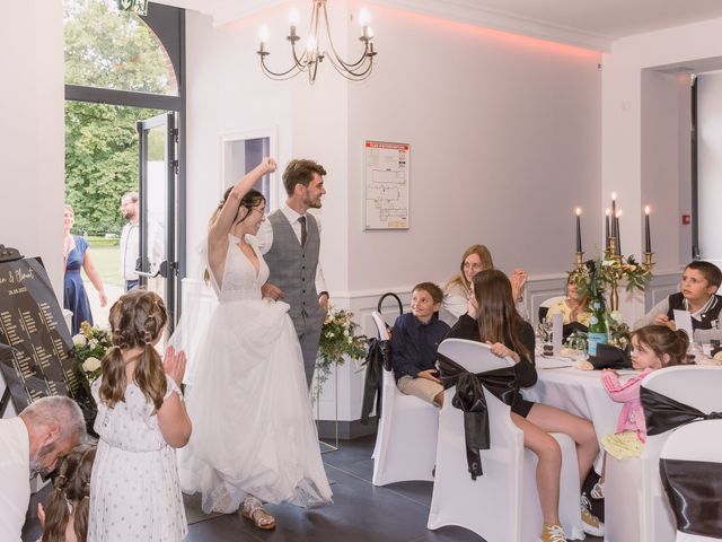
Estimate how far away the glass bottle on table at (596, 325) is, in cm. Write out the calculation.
Endpoints: (595, 298), (594, 355)
Real span ≈ 29.9 cm
Span in pixels = √((595 - 594)² + (355 - 298)²) = 57 px
Focal length ≈ 800 px
Depth = focal length × real span / span in pixels = 800 × 29.9 / 57 = 419.6 cm
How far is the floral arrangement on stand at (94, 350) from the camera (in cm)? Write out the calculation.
Endpoints: (108, 330), (88, 386)
Real span ≈ 31.1 cm
Span in pixels = √((108 - 88)² + (386 - 330)²) = 59 px
Depth = focal length × real span / span in pixels = 800 × 31.1 / 59 = 421.7 cm
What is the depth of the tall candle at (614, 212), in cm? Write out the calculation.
Endpoints: (613, 192), (616, 237)
Real span ≈ 23.1 cm
Span in pixels = √((616 - 613)² + (237 - 192)²) = 45 px
Depth = focal length × real span / span in pixels = 800 × 23.1 / 45 = 410.7 cm
